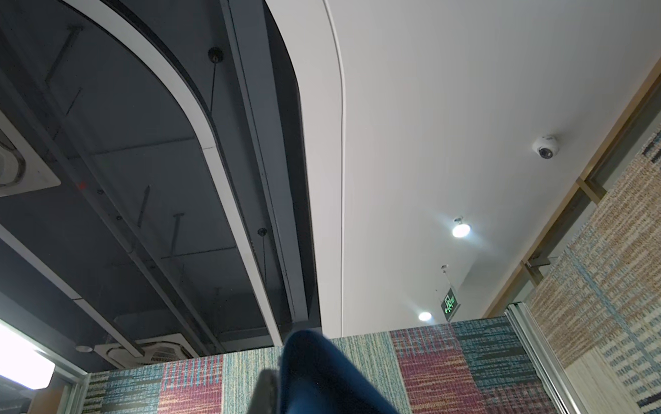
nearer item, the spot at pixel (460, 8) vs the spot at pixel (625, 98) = the spot at pixel (460, 8)
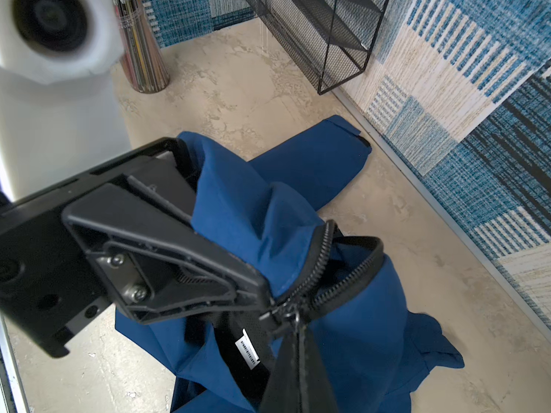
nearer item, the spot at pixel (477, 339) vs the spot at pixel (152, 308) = the spot at pixel (152, 308)
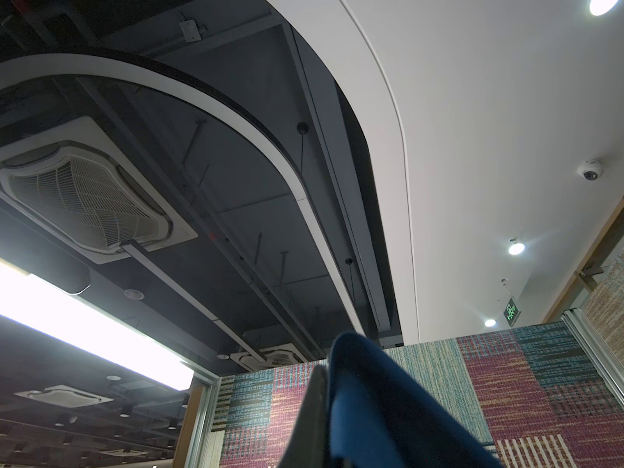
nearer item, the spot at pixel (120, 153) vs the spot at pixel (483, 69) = the spot at pixel (483, 69)
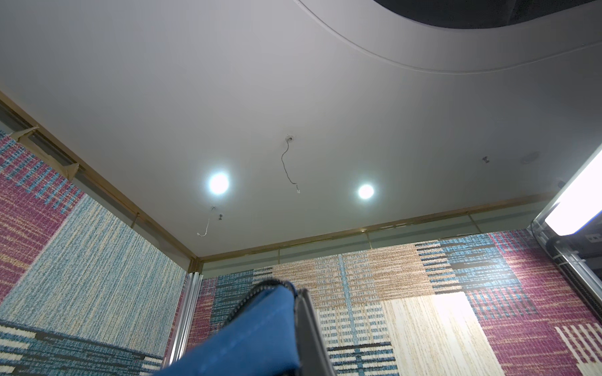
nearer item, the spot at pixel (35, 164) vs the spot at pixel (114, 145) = the spot at pixel (35, 164)
